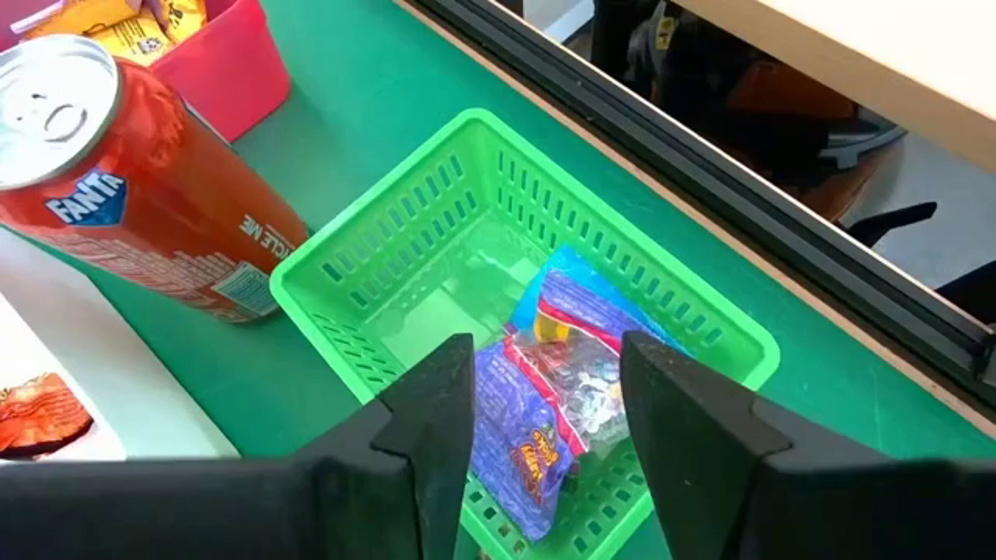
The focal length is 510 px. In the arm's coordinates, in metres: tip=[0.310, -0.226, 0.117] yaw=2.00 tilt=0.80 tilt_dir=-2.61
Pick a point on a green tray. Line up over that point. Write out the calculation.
Green tray: at (410, 274)
Where the gripper would land: (547, 426)
Offset right in the image ≈ -0.062 m
Offset up in the image ≈ 0.074 m
Image right, in the arm's axes = (cos(yaw), sin(yaw)) = (cos(2.00), sin(2.00)) = (-0.416, 0.909)
Image up, in the arm's axes = (-sin(yaw), cos(yaw)) = (-0.909, -0.416)
Move = offset right × image right + offset up × image up = -0.062 × (-0.416, 0.909) + 0.074 × (-0.909, -0.416) = (-0.041, -0.087) m
Goal = tip + move = (0.310, -0.226) + (-0.041, -0.087) = (0.269, -0.313) m
Length of the move = √((-0.041)² + (-0.087)²) = 0.096 m
Lined up before moving (within 0.02 m)? 0.096 ≥ 0.02, so no
